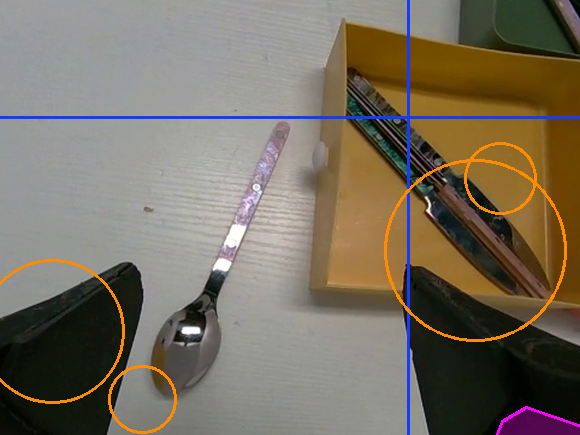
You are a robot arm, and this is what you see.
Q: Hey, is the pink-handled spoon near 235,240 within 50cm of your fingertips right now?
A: yes
